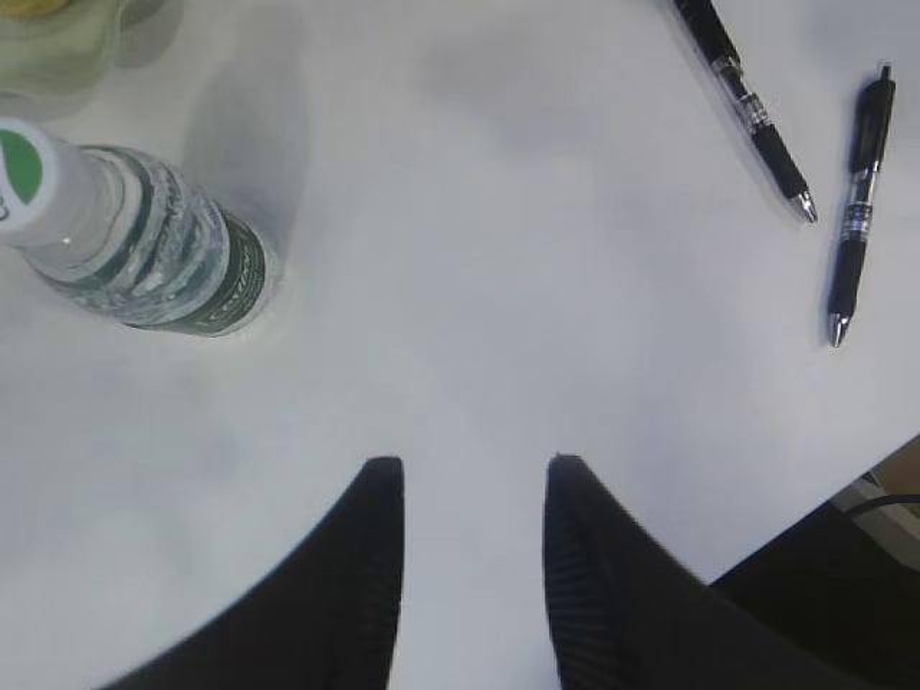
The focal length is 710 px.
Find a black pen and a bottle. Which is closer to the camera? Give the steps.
Black pen: at (877, 99), depth ≈ 36.5 cm
Bottle: at (107, 222), depth ≈ 21.8 cm
Comparison: 21.8 < 36.5
Closer: bottle
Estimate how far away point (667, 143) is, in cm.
37.1
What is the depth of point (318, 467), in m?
0.356
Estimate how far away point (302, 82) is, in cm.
37.1
